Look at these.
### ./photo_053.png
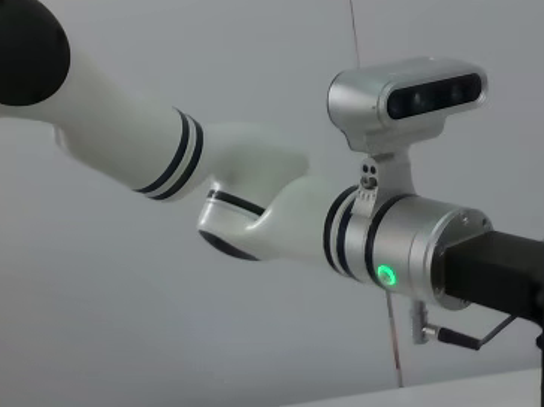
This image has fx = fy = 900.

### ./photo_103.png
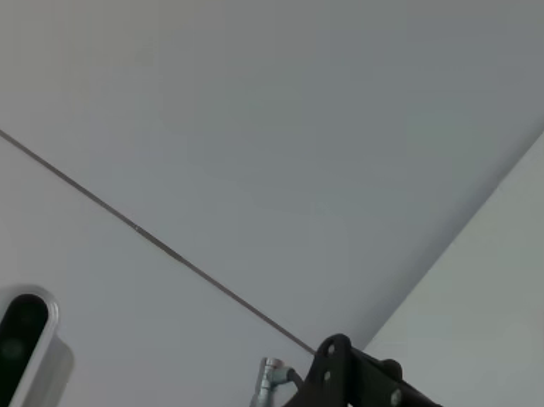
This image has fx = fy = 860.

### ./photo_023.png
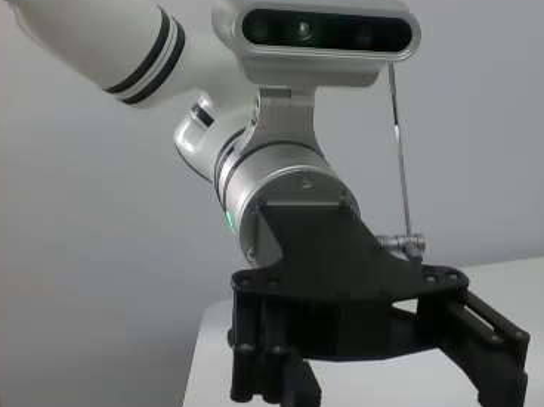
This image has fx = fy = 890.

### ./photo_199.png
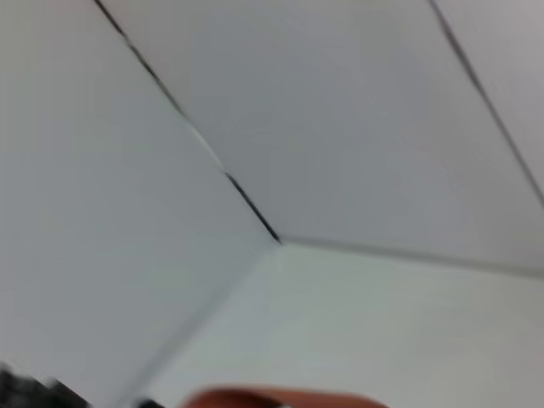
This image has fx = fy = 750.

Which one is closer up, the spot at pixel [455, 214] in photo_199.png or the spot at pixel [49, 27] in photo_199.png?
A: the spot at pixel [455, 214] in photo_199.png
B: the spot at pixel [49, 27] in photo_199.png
A
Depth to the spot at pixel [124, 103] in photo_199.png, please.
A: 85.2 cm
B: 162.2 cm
A
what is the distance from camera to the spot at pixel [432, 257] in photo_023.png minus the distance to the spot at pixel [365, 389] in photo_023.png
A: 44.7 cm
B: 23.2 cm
B
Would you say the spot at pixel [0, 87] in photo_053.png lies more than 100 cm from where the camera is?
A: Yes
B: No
B
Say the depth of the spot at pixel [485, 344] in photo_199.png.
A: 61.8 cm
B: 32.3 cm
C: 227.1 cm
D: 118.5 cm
A
